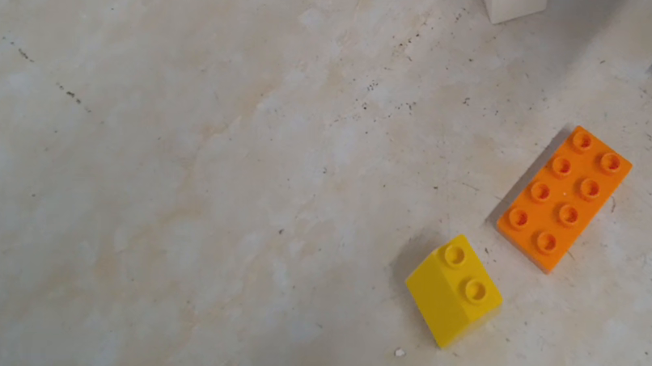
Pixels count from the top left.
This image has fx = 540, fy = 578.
1. What's the distance to the orange brick at (552, 210) from the camera position? Measure in inches. Number only.
9.7
2. Longest visible extent of the orange brick at (552, 210)? Measure in inches. Number only.
2.4
